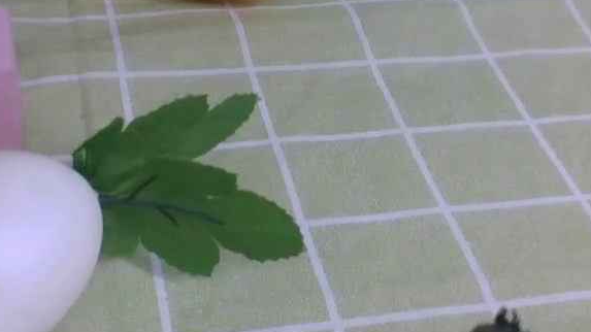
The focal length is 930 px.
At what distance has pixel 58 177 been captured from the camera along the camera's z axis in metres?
0.232

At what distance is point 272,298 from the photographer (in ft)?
0.894

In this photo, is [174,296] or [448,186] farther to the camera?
[448,186]

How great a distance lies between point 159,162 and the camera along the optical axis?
24.7 cm

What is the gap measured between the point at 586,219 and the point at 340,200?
0.081m

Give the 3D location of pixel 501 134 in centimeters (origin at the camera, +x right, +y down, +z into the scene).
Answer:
(7.4, -1.1, 34.0)

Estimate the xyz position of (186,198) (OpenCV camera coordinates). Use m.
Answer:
(-0.030, 0.009, 0.255)

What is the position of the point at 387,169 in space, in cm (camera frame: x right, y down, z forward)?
(3.1, 0.1, 31.9)

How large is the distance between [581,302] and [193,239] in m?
0.118

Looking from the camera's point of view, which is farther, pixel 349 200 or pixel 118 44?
pixel 118 44

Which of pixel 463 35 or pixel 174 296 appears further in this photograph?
pixel 463 35

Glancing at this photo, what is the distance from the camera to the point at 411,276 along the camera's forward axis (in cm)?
28.6

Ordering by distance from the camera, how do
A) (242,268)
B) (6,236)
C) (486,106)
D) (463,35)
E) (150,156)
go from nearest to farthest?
(6,236)
(150,156)
(242,268)
(486,106)
(463,35)

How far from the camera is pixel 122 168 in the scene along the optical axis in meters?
0.249

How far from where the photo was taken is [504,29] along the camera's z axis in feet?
1.278

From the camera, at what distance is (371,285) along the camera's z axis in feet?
0.922

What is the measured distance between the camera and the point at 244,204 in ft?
0.831

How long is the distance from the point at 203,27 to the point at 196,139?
0.383 feet

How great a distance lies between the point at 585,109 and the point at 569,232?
6.7cm

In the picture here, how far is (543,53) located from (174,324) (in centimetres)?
19.9

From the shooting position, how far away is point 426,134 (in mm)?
335

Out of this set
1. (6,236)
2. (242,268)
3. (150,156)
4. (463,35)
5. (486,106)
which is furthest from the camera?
(463,35)

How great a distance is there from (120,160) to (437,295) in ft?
0.339
